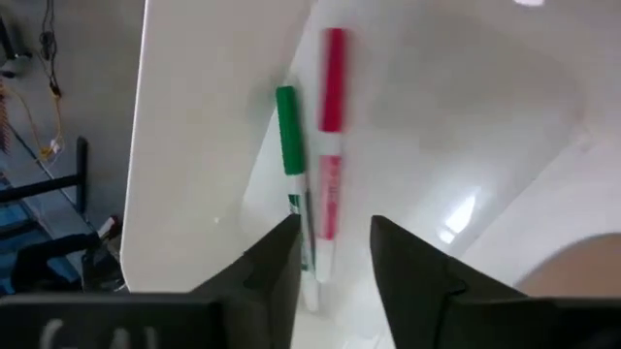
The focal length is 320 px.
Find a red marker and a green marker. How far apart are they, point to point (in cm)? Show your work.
Red marker: pixel (331, 124), depth: about 16.2 cm
Green marker: pixel (292, 143), depth: about 17.0 cm
Difference in the image plane: about 2.2 cm
Depth difference = 17.0 - 16.2 = 0.8 cm
Distance = sqrt(difference in the image plane^2 + depth difference^2) = sqrt(2.2^2 + 0.8^2) = 2.3 cm
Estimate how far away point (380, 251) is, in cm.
9.3
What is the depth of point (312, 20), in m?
0.152
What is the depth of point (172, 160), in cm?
14.4
